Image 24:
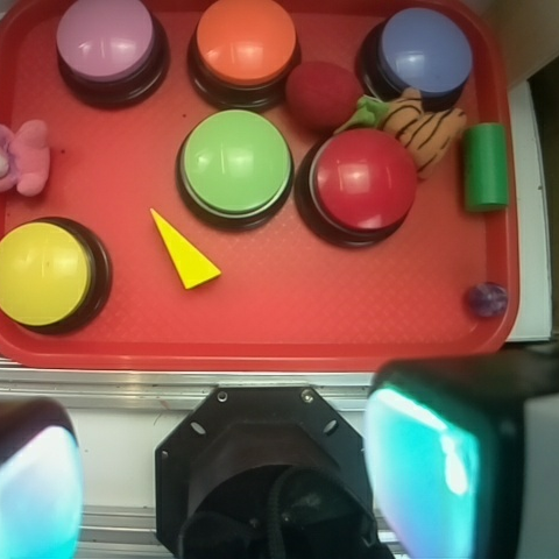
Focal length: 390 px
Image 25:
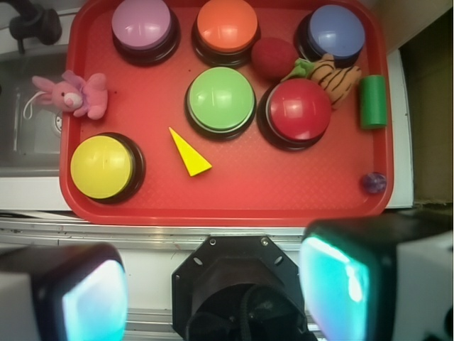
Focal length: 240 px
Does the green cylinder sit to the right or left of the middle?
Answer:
right
